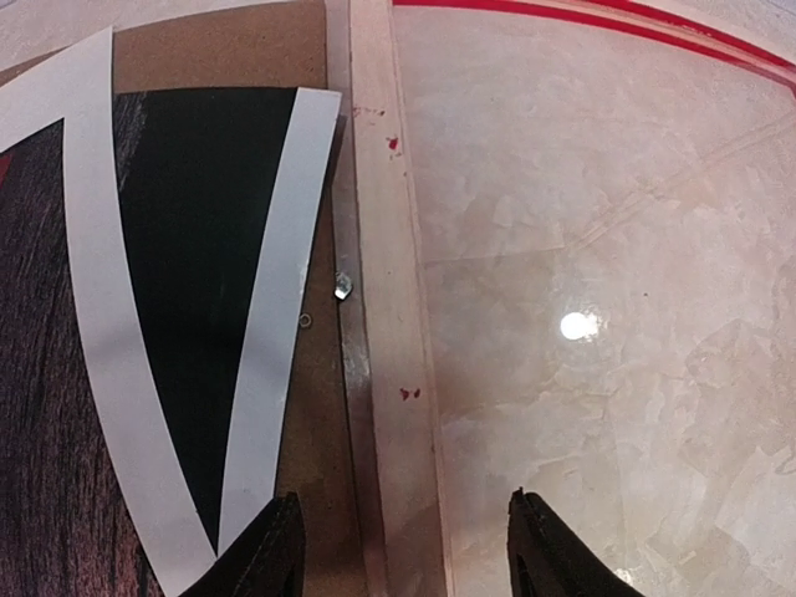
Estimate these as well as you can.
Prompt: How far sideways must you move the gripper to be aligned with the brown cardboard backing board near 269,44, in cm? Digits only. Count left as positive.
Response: 5.5

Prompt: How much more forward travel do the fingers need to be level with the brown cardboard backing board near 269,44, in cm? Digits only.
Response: 12.6

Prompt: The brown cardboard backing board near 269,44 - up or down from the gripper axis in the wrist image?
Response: up

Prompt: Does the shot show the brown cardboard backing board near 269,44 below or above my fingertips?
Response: above

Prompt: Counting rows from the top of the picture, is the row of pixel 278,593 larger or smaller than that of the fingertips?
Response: larger

